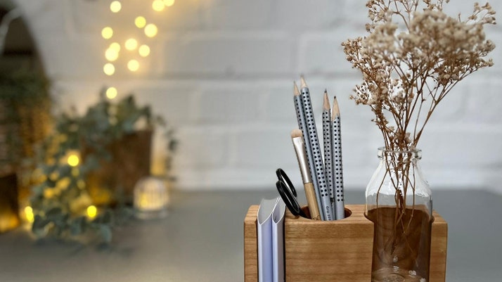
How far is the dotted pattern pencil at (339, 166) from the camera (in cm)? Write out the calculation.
Edges: (334, 96), (339, 220)
Real size parallel to the image plane ≈ 14.6 cm
Apparent size = √((339 − 334)² + (220 − 96)²) = 124 px
Focal length ≈ 470 px
Distance from the camera = focal length × real size / apparent size = 470 × 14.6 / 124 = 55.3 cm
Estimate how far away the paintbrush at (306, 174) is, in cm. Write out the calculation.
Edges: (295, 129), (317, 220)
Real size parallel to the image plane ≈ 11.1 cm
Apparent size = √((317 − 295)² + (220 − 129)²) = 94 px
Distance from the camera = focal length × real size / apparent size = 470 × 11.1 / 94 = 55.5 cm
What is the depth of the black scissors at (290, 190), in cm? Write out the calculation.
Edges: (277, 168), (302, 217)
Real size parallel to the image plane ≈ 6.4 cm
Apparent size = √((302 − 277)² + (217 − 168)²) = 55 px
Distance from the camera = focal length × real size / apparent size = 470 × 6.4 / 55 = 54.7 cm
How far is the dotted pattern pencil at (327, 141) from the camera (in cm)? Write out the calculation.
Edges: (325, 89), (330, 200)
Real size parallel to the image plane ≈ 13.3 cm
Apparent size = √((330 − 325)² + (200 − 89)²) = 111 px
Distance from the camera = focal length × real size / apparent size = 470 × 13.3 / 111 = 56.3 cm
